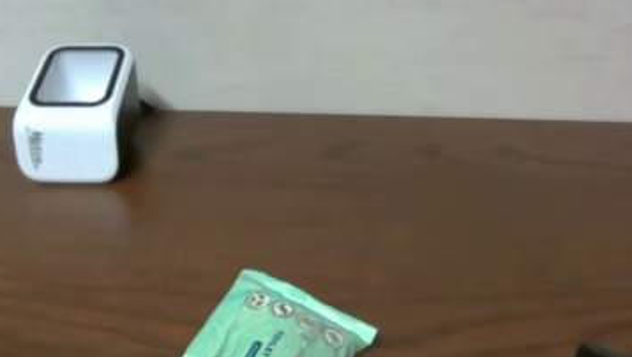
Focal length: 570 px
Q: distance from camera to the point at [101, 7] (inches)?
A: 22.4 in
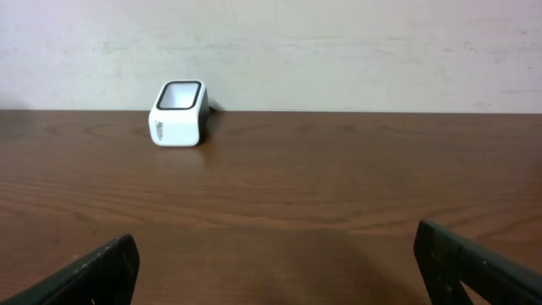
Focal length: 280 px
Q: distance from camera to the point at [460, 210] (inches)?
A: 13.5 in
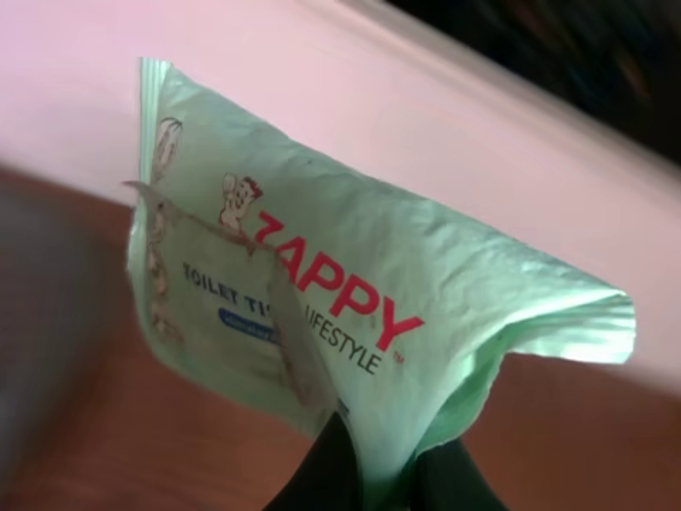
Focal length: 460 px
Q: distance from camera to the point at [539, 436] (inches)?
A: 28.6 in
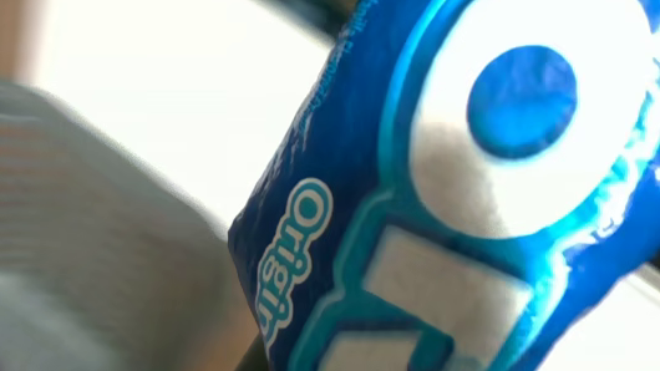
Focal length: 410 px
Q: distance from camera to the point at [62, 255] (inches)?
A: 16.3 in
